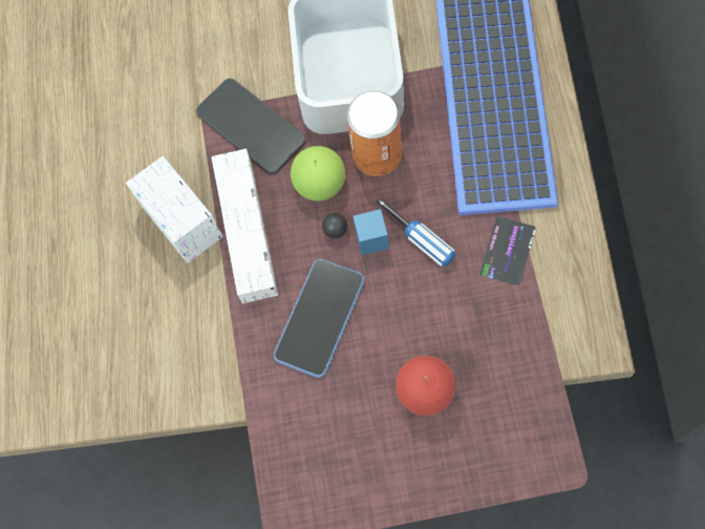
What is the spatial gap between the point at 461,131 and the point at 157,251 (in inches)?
17.13

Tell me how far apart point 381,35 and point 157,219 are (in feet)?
1.38

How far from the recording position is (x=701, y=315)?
157.4cm

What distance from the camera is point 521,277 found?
1289 millimetres

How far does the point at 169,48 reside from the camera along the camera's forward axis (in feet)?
4.72

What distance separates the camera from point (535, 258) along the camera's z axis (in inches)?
51.07

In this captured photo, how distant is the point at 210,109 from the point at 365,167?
239mm

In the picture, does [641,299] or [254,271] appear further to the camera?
[641,299]

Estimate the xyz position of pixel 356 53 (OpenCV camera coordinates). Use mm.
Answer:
(5, -298, 1413)

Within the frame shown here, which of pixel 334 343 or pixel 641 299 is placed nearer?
pixel 334 343

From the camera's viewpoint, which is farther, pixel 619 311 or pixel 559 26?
pixel 559 26

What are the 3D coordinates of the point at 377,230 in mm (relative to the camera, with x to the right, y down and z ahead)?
(31, -43, 1269)

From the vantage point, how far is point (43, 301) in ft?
4.33

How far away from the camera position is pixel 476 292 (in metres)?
1.29

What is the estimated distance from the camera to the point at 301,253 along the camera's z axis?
132.0 cm

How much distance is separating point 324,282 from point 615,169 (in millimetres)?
927

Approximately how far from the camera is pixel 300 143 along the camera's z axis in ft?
4.48
